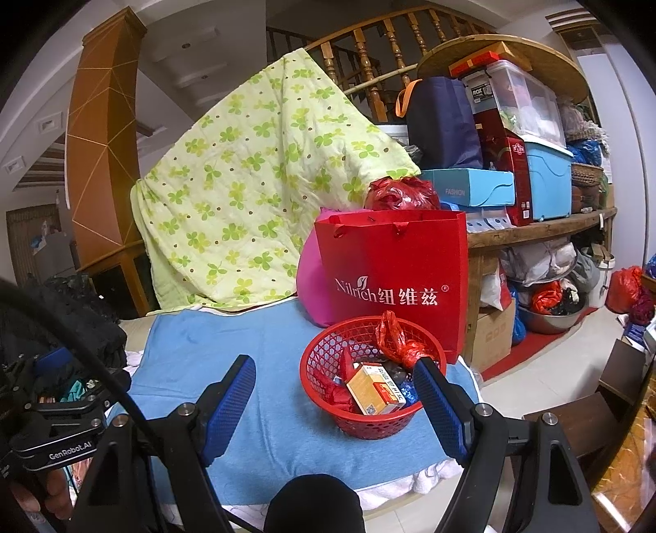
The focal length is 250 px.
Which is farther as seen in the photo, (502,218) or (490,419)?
(502,218)

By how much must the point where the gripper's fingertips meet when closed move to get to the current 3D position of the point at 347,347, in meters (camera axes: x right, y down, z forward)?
(0.027, 0.072, 0.335)

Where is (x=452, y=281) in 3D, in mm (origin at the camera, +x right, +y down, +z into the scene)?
(225, -13, 437)

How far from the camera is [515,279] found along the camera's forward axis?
1006mm

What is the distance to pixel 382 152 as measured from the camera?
78.5cm

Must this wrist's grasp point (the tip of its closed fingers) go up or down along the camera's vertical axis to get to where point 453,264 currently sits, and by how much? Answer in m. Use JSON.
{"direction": "up", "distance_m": 0.081}

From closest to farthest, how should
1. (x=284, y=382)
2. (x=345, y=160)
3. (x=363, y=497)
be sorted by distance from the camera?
(x=363, y=497), (x=284, y=382), (x=345, y=160)

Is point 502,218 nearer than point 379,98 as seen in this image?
Yes

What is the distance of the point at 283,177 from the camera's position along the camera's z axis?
1174mm

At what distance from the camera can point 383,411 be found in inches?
12.50

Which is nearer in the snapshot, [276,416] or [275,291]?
[276,416]

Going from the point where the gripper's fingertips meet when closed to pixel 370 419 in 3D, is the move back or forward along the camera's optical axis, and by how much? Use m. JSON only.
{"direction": "forward", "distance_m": 0.168}

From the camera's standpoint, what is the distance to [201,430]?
0.075 meters

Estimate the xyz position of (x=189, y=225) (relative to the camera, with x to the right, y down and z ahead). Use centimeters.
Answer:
(-74.4, -32.9, 113.4)

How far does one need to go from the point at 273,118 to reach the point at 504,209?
1177 mm

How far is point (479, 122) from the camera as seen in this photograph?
62.9cm

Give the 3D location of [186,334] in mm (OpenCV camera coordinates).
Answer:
(-564, 178, 853)

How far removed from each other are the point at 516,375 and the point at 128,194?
2199 millimetres

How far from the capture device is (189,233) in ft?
3.740

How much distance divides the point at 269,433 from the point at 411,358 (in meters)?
0.301

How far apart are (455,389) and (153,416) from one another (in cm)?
69.8

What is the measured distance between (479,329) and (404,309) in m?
0.563

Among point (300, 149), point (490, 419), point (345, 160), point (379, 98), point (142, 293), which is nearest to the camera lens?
point (490, 419)

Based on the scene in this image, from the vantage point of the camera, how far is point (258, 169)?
1.153m

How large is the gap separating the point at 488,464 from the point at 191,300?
1.397 metres

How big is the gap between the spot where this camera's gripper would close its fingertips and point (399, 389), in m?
0.287

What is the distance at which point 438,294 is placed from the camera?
459 mm
